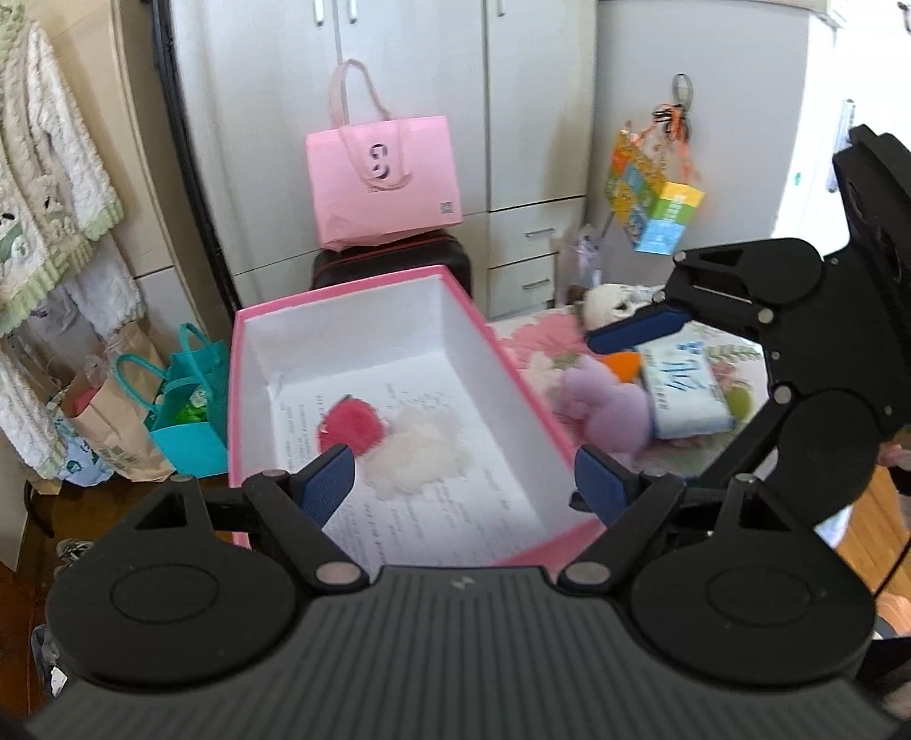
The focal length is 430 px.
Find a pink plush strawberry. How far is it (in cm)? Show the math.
Pixel: (352, 422)
Opposite edges: (330, 410), (365, 451)
Size in the image = sqrt((365 - 330)^2 + (451 - 410)^2) = 54 px
Physical size ≈ 4.5 cm
Distance from the camera = focal length * physical size / size in the image = 430 * 4.5 / 54 = 35.8 cm
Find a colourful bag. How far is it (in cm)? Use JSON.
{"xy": [194, 448], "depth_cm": 78.5}
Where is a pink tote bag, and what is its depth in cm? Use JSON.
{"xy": [384, 183], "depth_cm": 83.9}
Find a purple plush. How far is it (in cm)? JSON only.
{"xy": [612, 409], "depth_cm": 35.7}
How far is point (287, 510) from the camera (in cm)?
8.1
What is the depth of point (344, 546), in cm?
29.5
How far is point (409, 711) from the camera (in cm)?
3.3
